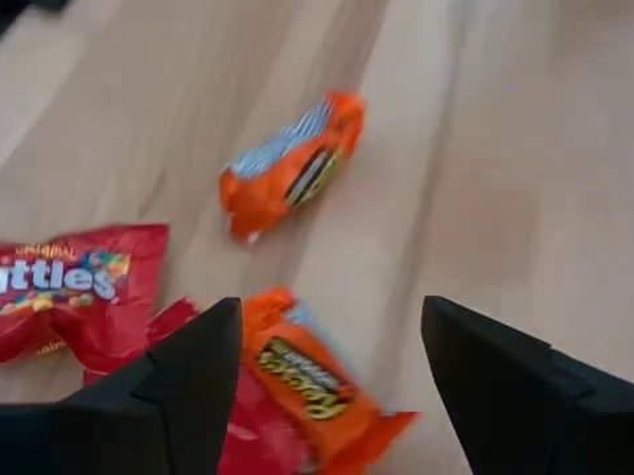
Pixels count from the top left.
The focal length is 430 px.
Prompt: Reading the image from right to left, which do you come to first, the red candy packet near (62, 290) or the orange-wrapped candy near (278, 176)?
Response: the orange-wrapped candy

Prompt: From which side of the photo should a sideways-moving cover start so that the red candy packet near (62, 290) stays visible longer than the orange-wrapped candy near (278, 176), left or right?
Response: right

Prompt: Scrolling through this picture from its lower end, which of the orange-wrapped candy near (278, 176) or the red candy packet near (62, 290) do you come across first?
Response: the red candy packet

